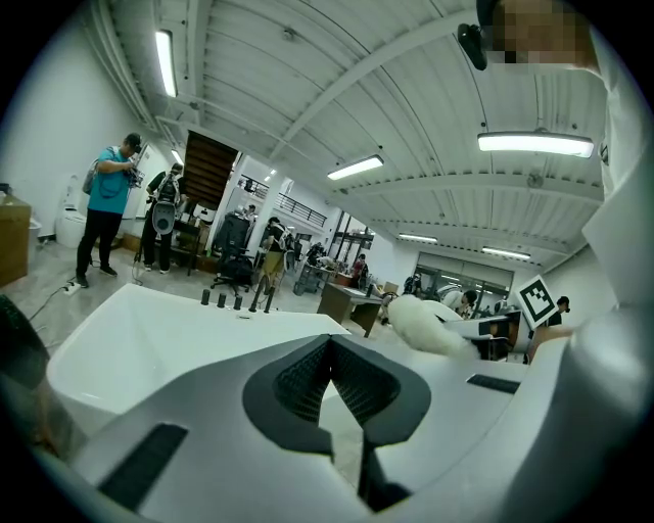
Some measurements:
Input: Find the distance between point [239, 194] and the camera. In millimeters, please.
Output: 3892 mm
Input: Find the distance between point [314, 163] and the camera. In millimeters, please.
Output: 2931 mm
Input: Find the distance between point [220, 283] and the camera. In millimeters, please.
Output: 2244 mm
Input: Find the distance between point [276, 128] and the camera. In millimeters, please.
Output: 2061 mm
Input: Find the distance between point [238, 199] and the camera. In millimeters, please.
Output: 3904 mm
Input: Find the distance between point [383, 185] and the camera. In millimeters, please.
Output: 2769 mm
